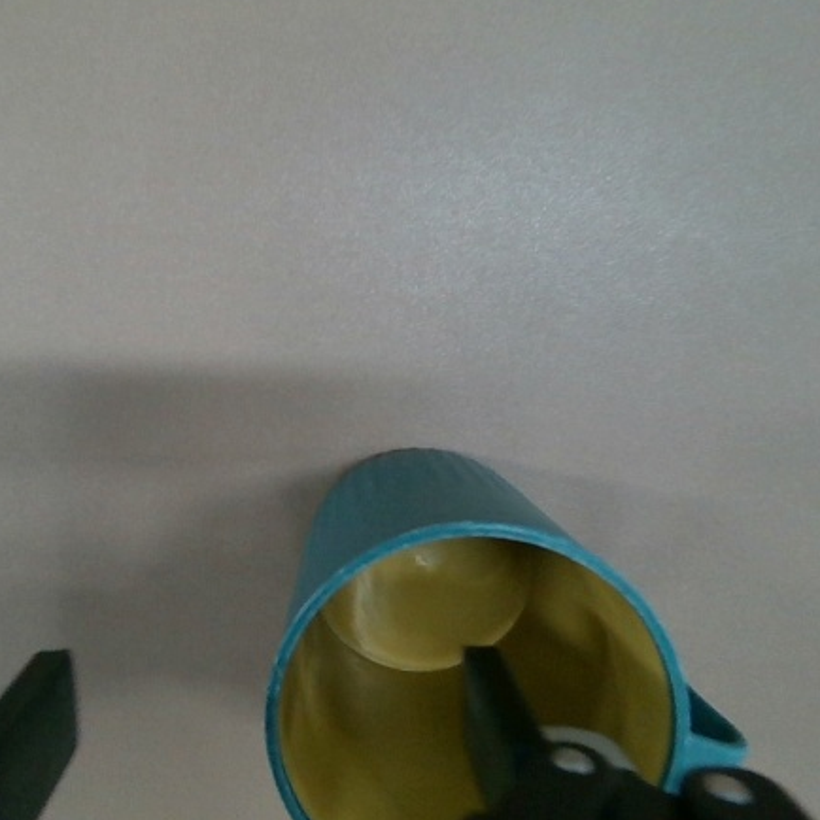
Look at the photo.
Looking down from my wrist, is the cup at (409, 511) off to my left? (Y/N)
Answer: N
